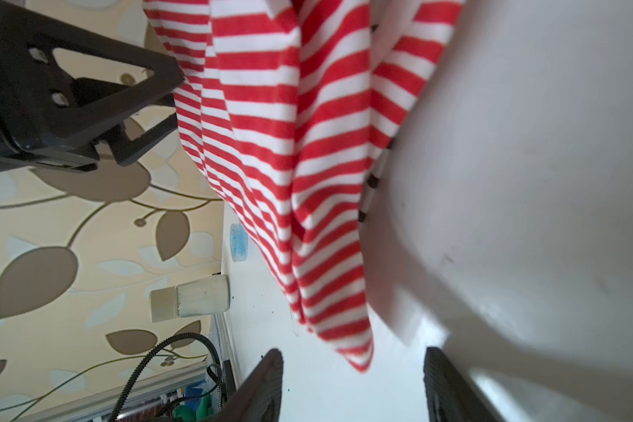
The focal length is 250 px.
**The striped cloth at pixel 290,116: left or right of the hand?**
left

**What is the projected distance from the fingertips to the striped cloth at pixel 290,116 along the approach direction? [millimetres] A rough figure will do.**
about 27 mm

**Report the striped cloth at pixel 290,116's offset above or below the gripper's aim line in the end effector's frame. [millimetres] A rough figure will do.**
79 mm up

